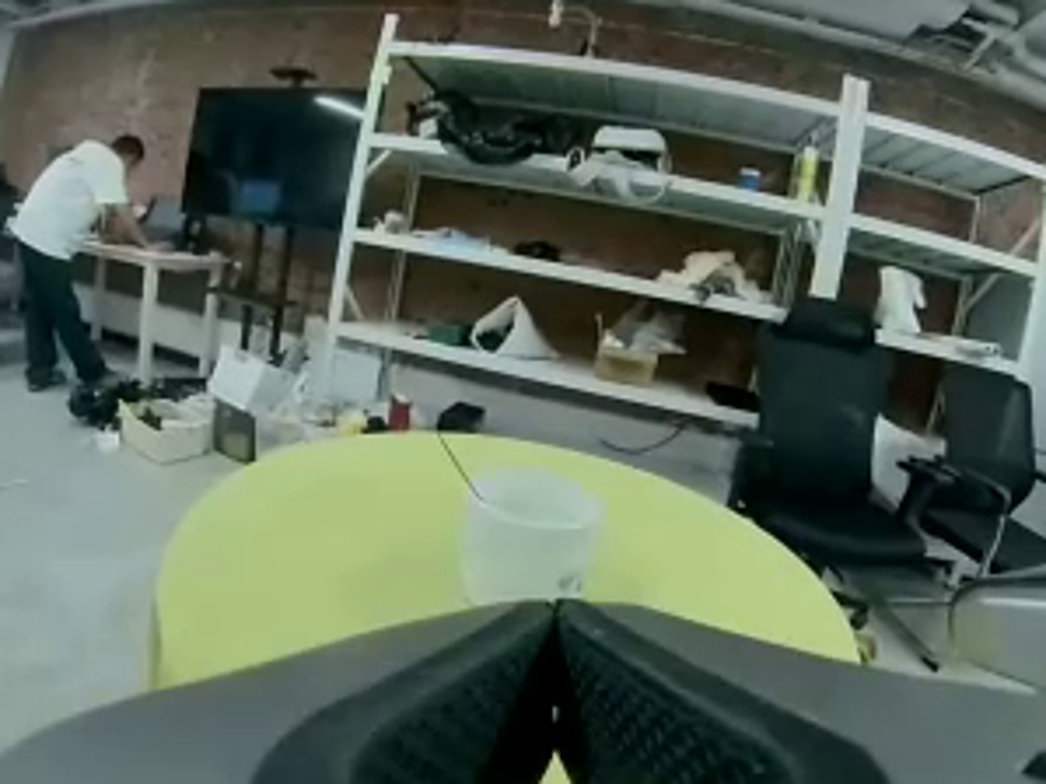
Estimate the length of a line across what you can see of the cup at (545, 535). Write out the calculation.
Real size ≈ 10.4 cm
Endpoints: (463, 535), (596, 535)
Size in pixels = 596 − 463 = 133 px
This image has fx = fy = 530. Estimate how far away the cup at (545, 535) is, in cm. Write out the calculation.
Depth = focal length × real size ÷ size in pixels = 530 × 10.4 ÷ 133 = 41.4 cm
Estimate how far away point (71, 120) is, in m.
3.72
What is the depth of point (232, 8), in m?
3.35
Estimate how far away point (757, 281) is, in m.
2.79
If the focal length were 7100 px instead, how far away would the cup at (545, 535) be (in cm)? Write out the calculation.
Depth = focal length × real size ÷ size in pixels = 7100 × 10.4 ÷ 133 = 555.2 cm
